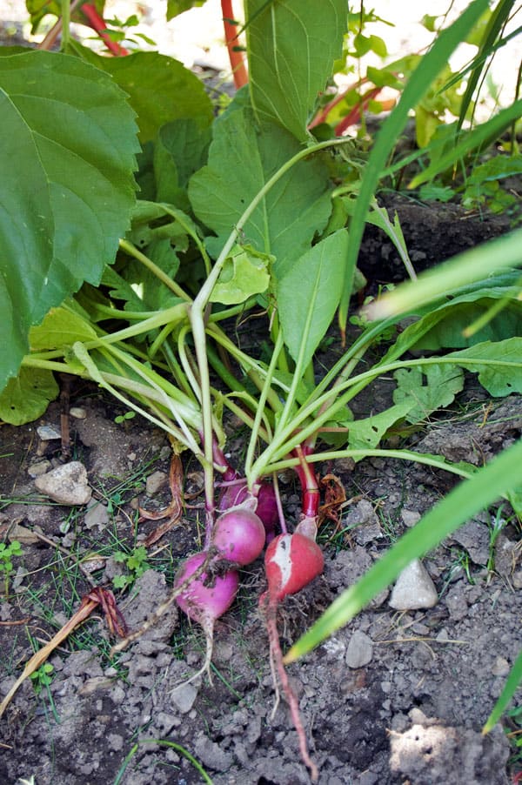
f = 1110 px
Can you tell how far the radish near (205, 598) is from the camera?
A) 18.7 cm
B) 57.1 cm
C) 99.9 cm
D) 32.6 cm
B) 57.1 cm
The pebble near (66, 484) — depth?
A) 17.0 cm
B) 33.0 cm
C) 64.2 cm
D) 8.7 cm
C) 64.2 cm
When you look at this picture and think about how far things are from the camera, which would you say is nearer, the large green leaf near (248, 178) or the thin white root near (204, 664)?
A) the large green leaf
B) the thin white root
B) the thin white root
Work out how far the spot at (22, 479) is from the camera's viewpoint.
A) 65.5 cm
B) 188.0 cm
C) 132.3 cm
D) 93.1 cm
A) 65.5 cm
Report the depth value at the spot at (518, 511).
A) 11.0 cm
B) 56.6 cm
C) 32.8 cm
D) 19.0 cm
B) 56.6 cm
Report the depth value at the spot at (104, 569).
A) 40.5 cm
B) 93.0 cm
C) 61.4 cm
C) 61.4 cm
